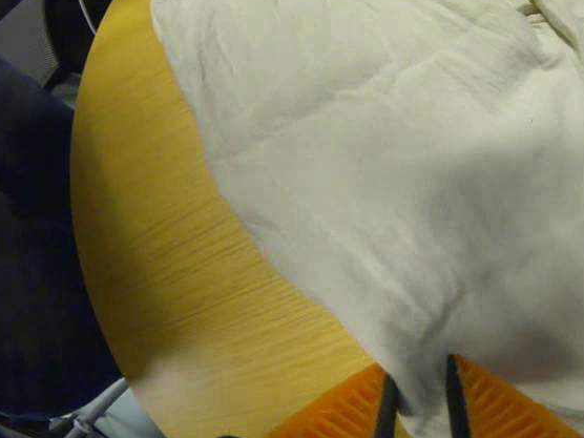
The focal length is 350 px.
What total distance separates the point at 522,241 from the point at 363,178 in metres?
0.083

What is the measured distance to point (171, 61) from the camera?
21.3cm

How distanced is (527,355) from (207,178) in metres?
0.195

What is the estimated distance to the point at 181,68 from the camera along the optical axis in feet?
0.679

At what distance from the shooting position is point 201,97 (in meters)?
0.195

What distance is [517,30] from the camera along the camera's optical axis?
137mm

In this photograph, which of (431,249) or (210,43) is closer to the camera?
(431,249)

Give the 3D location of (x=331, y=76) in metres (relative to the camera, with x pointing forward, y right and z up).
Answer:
(0.168, 0.016, 0.087)

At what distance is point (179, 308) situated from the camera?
0.591 feet

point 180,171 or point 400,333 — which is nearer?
point 400,333

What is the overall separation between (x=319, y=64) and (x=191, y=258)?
0.138 metres

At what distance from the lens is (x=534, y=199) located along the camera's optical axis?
0.423ft

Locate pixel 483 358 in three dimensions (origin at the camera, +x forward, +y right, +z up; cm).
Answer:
(12.5, 8.3, -7.6)

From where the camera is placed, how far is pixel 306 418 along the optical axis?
96 millimetres

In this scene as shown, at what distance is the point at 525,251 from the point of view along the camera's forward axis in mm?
126

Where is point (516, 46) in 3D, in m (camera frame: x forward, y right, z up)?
(0.136, 0.116, 0.115)

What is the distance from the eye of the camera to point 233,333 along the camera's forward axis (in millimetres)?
169

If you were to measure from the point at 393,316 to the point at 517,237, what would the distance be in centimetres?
7.2

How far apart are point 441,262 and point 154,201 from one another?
0.163 m

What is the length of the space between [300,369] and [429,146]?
0.140 meters

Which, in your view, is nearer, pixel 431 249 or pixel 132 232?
pixel 431 249
